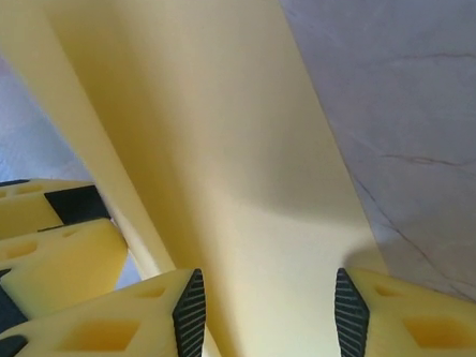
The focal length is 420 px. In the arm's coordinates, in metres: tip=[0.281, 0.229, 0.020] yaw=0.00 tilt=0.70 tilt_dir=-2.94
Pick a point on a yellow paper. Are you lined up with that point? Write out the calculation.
Yellow paper: at (168, 75)
Spot straight below the gripper: (301, 256)
Error right in the image ~ -0.040 m
Error up in the image ~ 0.036 m
Image right, in the arm's axes = (cos(yaw), sin(yaw)) = (cos(0.00), sin(0.00)) = (1.000, 0.000)
Image up, in the arm's axes = (-sin(yaw), cos(yaw)) = (0.000, 1.000)
Move = error right * image right + error up * image up = -0.040 * (1.000, 0.000) + 0.036 * (0.000, 1.000) = (-0.040, 0.036) m
New position = tip + move = (0.281, 0.229) + (-0.040, 0.036) = (0.241, 0.265) m
Length of the move = sqrt((-0.040)**2 + 0.036**2) = 0.054 m
Lined up (within 0.02 m)? 0.054 >= 0.02, so no
